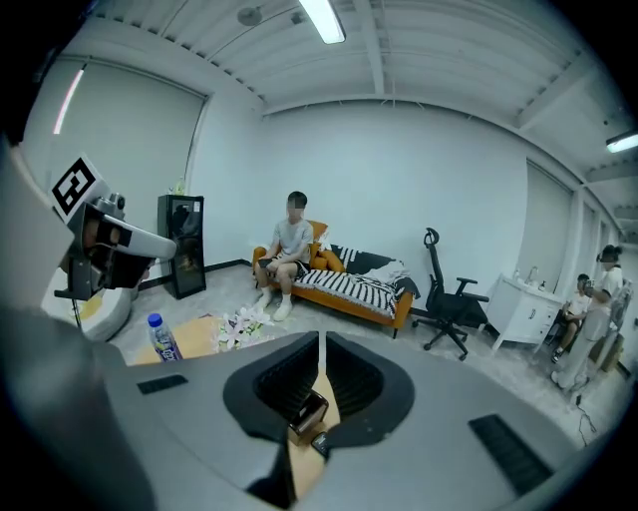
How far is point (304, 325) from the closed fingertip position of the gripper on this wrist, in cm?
133.8

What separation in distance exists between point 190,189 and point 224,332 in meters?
2.027

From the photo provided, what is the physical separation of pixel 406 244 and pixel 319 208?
46.54 inches

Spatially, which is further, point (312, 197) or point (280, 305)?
point (312, 197)

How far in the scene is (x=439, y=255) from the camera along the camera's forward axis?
4.861ft

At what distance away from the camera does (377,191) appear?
1653 mm

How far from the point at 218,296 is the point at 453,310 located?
2329 mm

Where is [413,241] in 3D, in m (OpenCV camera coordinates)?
(1.075, -0.187, 1.586)

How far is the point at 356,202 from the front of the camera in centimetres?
177.0

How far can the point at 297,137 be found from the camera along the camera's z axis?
1.892 m

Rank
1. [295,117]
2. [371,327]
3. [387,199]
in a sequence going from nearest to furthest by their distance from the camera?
1. [371,327]
2. [387,199]
3. [295,117]

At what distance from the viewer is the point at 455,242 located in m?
1.386

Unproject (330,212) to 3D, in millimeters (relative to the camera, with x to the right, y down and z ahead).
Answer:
(130, -587, 1916)

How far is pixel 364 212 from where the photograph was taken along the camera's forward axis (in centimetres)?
175.5

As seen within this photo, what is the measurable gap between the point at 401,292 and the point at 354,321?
578 millimetres

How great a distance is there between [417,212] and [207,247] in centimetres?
277.5

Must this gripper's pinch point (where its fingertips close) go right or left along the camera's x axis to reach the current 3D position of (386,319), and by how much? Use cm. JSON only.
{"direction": "right", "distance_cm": 57.1}

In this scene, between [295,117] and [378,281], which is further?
[295,117]

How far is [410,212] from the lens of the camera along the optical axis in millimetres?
1550

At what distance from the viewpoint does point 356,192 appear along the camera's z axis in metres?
1.749

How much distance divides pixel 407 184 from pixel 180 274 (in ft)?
8.676

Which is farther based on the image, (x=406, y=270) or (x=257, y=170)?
(x=257, y=170)

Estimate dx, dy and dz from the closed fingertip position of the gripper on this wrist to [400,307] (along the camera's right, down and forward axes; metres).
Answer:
(0.670, 0.369, 1.029)

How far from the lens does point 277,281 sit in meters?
1.552

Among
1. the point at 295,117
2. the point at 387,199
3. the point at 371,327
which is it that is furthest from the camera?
the point at 295,117

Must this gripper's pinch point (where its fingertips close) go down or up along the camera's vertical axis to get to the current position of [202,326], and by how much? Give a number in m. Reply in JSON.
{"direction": "down", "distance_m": 0.250}

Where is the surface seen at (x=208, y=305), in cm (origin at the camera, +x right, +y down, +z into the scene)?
(-111.5, 48.7, 126.8)
